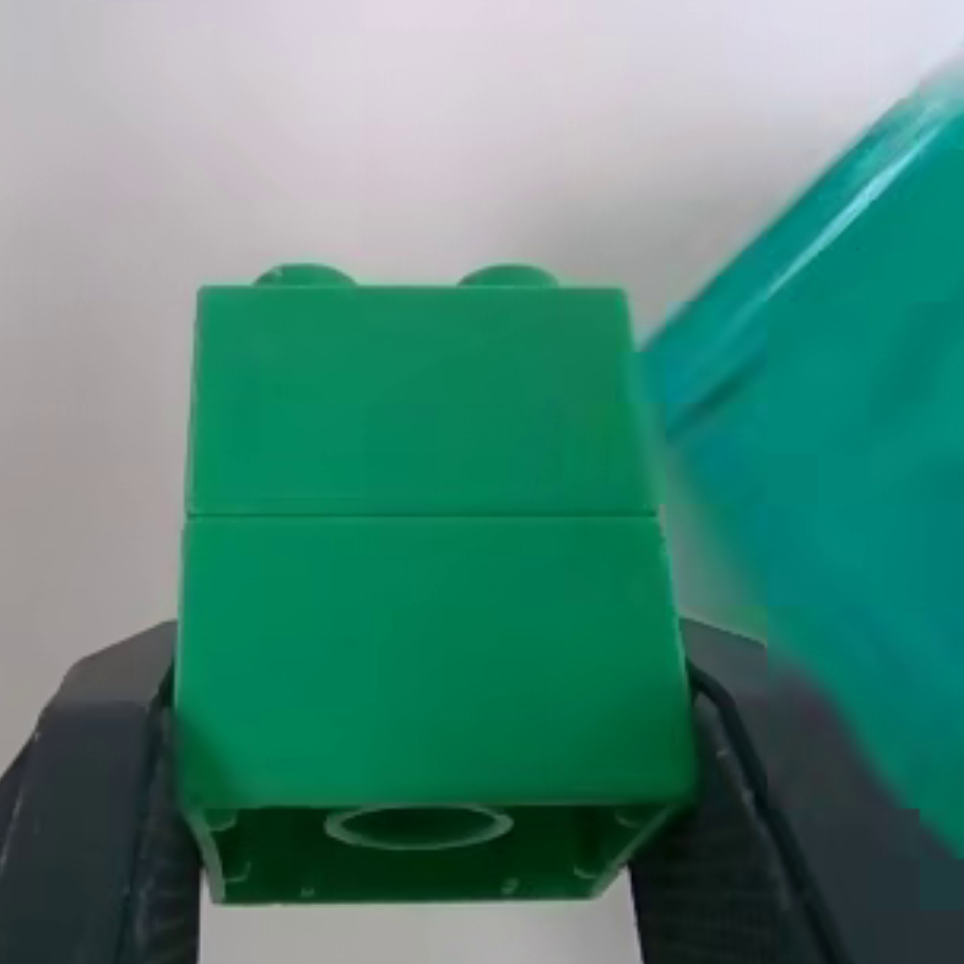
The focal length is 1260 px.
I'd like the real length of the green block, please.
4.7 centimeters
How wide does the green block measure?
3.2 centimeters
